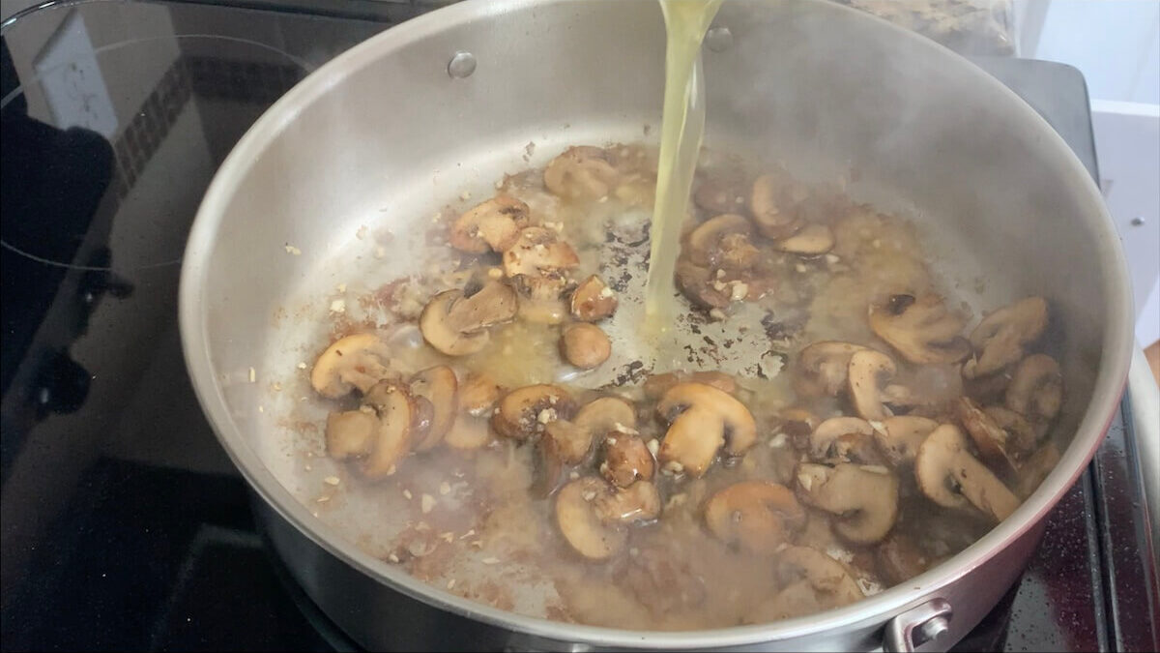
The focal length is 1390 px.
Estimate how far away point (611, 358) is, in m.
0.511
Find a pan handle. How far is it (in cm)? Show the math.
Location: (917, 626)
Endpoints: (882, 646), (950, 608)
Span in pixels = √((950 - 882)² + (646 - 608)²) = 78 px
Actual span ≈ 2.0 cm
Depth = focal length · actual span / span in pixels = 1390 · 2.0 / 78 = 35.6 cm
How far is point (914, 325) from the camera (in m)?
0.503
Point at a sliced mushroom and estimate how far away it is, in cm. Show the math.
Location: (959, 475)
Endpoints: (922, 445), (1009, 515)
Span in pixels = √((1009 - 922)² + (515 - 445)²) = 112 px
Actual span ≈ 3.6 cm
Depth = focal length · actual span / span in pixels = 1390 · 3.6 / 112 = 44.7 cm
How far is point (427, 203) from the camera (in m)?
0.575
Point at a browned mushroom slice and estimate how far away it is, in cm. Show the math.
Location: (754, 516)
Endpoints: (706, 514), (804, 518)
Span in pixels = √((804 - 706)² + (518 - 514)²) = 98 px
Actual span ≈ 3.1 cm
Depth = focal length · actual span / span in pixels = 1390 · 3.1 / 98 = 44.0 cm
